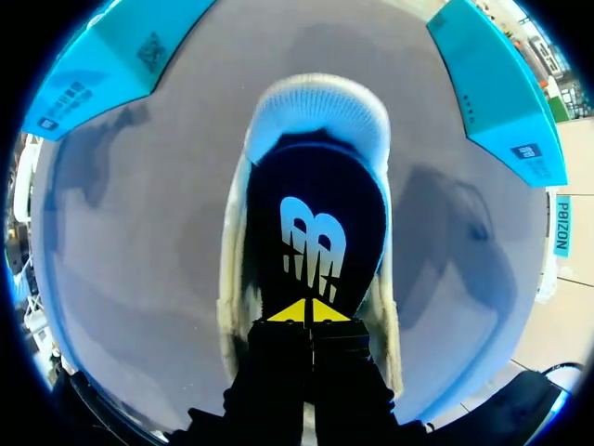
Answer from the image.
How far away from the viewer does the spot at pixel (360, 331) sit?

roughly 0.07 m

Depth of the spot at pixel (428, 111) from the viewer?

roughly 0.18 m

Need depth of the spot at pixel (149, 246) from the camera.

roughly 0.14 m

